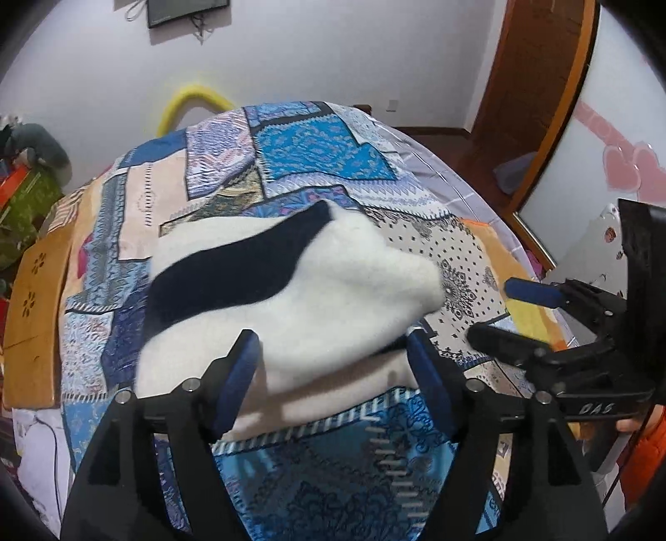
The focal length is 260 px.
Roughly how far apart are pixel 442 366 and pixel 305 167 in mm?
412

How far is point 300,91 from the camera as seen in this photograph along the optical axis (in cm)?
122.1

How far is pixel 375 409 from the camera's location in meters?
0.179

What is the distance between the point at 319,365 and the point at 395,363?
0.294ft

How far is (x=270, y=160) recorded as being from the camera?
17.65 inches

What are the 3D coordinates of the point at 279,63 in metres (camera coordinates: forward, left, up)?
(1.030, 0.291, 1.101)

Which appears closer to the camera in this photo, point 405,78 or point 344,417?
point 344,417

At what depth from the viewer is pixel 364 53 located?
112.1cm

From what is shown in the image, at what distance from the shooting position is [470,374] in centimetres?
20.9

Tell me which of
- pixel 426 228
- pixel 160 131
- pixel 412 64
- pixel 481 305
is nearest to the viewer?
pixel 481 305

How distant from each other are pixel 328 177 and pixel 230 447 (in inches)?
15.57

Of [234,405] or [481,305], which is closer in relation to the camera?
[234,405]

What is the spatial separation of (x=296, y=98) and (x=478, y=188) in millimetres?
1288

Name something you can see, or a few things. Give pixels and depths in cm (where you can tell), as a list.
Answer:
- white-and-navy garment [291,291]: 15.5 cm
- dark band [270,267]

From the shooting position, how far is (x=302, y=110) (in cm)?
58.5

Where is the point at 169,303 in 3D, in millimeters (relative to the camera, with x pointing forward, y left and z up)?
(178, 135, -29)

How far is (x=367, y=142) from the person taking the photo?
52.3cm

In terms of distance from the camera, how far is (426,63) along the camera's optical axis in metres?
1.273
